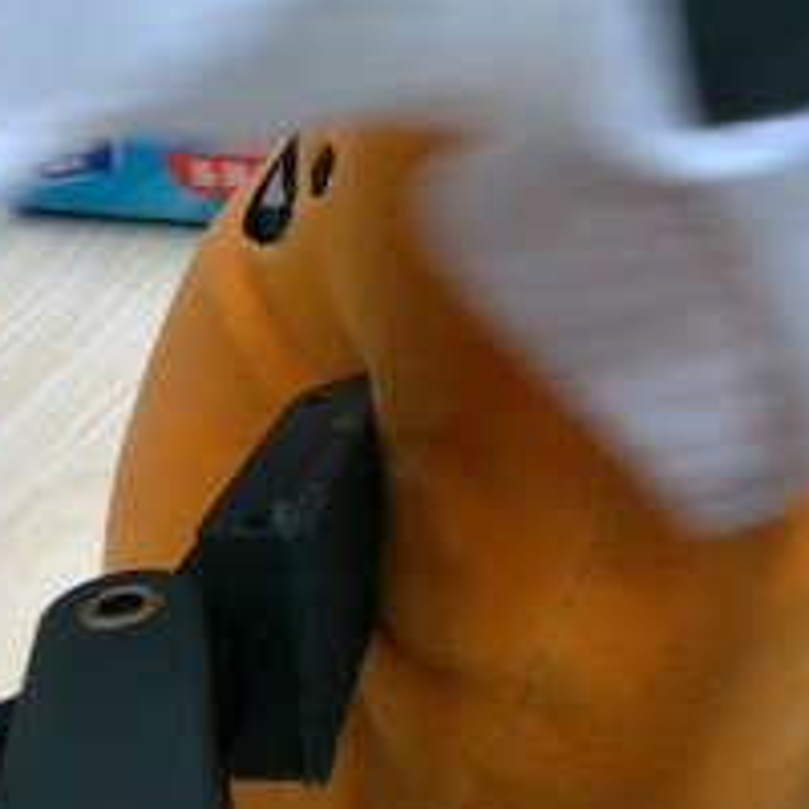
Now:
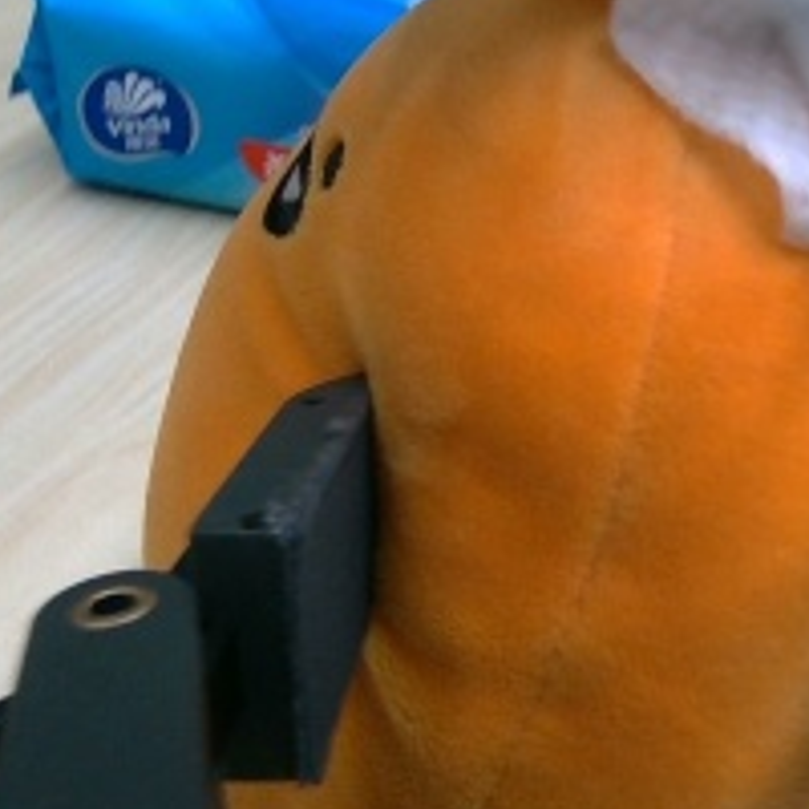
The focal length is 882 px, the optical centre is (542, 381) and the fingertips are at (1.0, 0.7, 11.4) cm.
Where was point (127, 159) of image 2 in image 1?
[57, 183]
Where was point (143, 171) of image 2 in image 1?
[74, 193]
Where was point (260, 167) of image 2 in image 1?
[188, 177]
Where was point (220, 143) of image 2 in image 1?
[144, 157]
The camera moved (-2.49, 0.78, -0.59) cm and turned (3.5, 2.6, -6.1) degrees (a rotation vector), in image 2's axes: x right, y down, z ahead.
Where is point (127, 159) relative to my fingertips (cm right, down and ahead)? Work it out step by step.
Same point in image 1: (57, 183)
Lens distortion: small
With the camera's turn undone = (57, 183) rotated by (-3.5, -2.6, 6.1) degrees = (32, 182)
Shift in x = 32 − 127 = -95 px
Pixels from centre = 32 − 542 = -510 px
Depth = (focal length × move right − pixels from centre × move ahead) / shift = (882 × (-2.49) − (-510) × (-0.59)) / (-95) = (-2196.18 − 300.9) / (-95) = -2497.08 / (-95) = 26.3 cm
Right of the camera = (x − centre x) × depth / focal length = (127 − 542) × 26.3 / 882 = -12.4 cm
Down from the camera = (y − centre y) × depth / focal length = (159 − 381) × 26.3 / 882 = -6.6 cm
From the fingertips = (right, down, depth) − fingertips = (-12.4, -6.6, 26.3) − (1.0, 0.7, 11.4) = (-13.4, -7.3, 14.9) cm
Between the fingers? no
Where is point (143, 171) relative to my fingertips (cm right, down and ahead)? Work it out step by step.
Same point in image 1: (74, 193)
Lens distortion: small
With the camera's turn undone = (74, 193) rotated by (-3.5, -2.6, 6.1) degrees = (48, 193)
Shift in x = 48 − 143 = -95 px
Pixels from centre = 48 − 542 = -494 px
Depth = (focal length × move right − pixels from centre × move ahead) / shift = (882 × (-2.49) − (-494) × (-0.59)) / (-95) = (-2196.18 − 291.46) / (-95) = -2487.64 / (-95) = 26.2 cm
Right of the camera = (x − centre x) × depth / focal length = (143 − 542) × 26.2 / 882 = -11.9 cm
Down from the camera = (y − centre y) × depth / focal length = (171 − 381) × 26.2 / 882 = -6.2 cm
From the fingertips = (right, down, depth) − fingertips = (-11.9, -6.2, 26.2) − (1.0, 0.7, 11.4) = (-12.9, -6.9, 14.8) cm
Between the fingers? no
